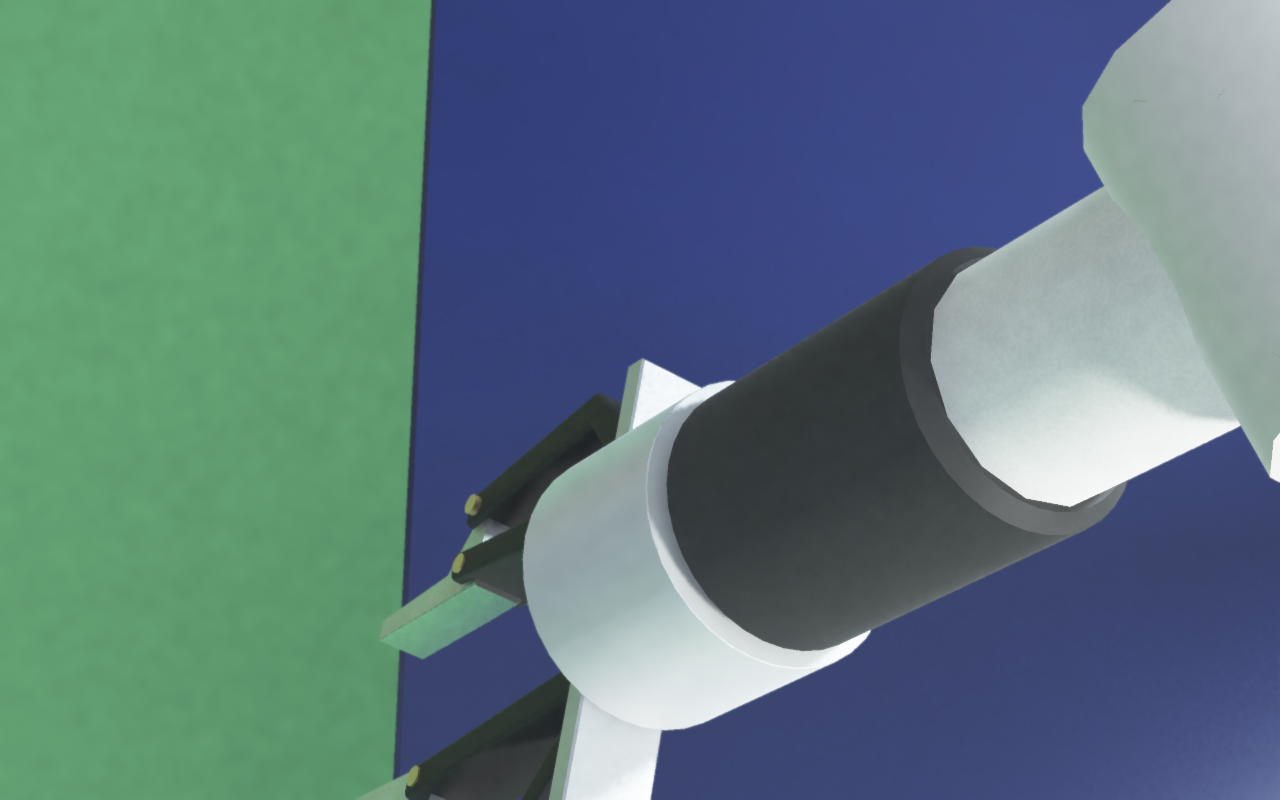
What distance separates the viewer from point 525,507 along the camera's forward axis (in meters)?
0.613

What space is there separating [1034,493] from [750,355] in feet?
1.393

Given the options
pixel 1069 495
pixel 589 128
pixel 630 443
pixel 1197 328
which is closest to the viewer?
pixel 1197 328

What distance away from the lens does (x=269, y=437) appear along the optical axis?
156.7cm

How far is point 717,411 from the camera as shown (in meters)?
0.502

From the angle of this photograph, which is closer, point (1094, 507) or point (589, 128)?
point (1094, 507)

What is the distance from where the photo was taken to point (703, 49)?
3.073ft

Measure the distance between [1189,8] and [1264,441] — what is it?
2.50 inches

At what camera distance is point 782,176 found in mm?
912

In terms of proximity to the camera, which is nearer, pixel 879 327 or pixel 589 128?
pixel 879 327

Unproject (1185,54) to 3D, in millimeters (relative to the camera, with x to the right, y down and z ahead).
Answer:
(79, -50, 404)

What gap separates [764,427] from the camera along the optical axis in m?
0.484

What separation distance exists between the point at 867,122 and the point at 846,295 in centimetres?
6.9

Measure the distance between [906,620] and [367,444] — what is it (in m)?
0.771

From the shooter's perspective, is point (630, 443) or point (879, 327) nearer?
point (879, 327)

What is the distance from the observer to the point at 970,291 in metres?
0.453

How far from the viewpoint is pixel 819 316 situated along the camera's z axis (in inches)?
34.86

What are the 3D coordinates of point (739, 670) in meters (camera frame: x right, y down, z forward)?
(0.018, 0.050, 0.513)

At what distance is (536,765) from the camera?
568mm

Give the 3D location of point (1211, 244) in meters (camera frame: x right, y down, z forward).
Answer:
(0.082, -0.022, 0.399)

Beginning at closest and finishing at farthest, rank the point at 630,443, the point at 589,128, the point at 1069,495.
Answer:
the point at 1069,495
the point at 630,443
the point at 589,128

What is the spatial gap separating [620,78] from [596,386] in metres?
0.119

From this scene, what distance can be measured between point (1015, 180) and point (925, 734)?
20.1 centimetres
